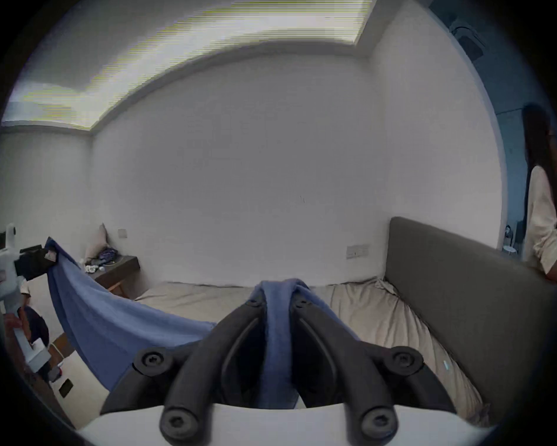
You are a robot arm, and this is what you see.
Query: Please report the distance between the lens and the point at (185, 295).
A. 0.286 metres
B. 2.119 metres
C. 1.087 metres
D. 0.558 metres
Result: C. 1.087 metres
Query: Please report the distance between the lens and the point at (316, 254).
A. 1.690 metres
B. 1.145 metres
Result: B. 1.145 metres
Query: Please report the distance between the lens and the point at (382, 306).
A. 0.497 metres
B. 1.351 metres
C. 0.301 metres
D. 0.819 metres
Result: D. 0.819 metres
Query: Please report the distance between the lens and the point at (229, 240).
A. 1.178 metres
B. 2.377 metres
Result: A. 1.178 metres
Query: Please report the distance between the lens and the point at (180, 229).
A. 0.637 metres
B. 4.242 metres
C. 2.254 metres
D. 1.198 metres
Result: D. 1.198 metres
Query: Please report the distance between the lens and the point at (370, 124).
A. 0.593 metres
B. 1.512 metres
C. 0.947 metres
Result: C. 0.947 metres
